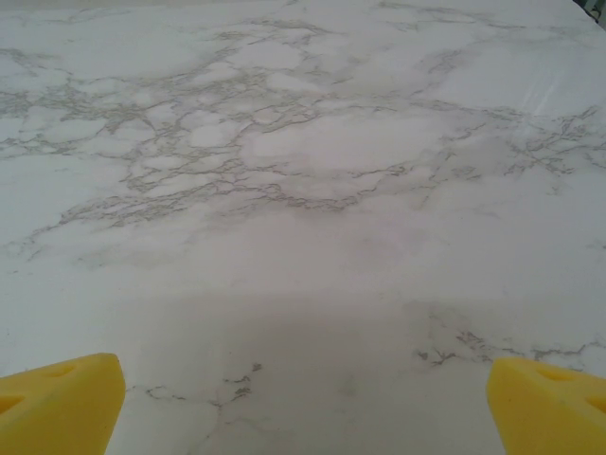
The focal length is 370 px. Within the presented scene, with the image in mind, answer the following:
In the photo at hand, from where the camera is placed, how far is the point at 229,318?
0.526 ft

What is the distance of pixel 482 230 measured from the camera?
18.3 cm

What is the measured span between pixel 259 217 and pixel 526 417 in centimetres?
14.3

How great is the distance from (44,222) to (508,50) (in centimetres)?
33.8

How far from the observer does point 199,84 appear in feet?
0.884

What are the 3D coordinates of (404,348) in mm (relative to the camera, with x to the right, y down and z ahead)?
(41, 49, 150)

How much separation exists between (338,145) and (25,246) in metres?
0.178

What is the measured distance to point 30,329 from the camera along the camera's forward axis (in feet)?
0.525

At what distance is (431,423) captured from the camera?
0.438 ft

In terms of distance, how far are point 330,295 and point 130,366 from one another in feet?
0.289

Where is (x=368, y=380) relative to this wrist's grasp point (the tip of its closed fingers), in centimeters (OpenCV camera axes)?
(2.4, 2.4, 4.9)

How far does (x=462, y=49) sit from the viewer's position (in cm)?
28.6

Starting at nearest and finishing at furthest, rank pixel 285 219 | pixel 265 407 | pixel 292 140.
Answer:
pixel 265 407 < pixel 285 219 < pixel 292 140

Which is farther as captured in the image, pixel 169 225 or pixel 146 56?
pixel 146 56

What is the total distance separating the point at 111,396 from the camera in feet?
0.291

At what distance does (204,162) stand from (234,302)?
0.095 m

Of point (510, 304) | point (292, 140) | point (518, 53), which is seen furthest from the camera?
point (518, 53)

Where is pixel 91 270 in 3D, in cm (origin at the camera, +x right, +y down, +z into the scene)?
(-10.3, 2.1, 17.7)

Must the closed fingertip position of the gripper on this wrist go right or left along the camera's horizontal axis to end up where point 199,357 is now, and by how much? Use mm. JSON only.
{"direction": "left", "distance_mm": 44}

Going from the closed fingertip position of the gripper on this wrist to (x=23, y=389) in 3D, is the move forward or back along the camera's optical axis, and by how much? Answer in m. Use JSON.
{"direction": "back", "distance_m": 0.023}

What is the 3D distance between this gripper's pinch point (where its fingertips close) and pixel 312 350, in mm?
59

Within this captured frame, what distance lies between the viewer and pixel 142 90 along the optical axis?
0.268m

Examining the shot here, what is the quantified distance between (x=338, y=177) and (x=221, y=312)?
9.7 cm

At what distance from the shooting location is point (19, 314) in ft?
0.540

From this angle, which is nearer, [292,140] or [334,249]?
[334,249]

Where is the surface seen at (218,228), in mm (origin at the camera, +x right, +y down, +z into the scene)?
(-44, 1, 189)
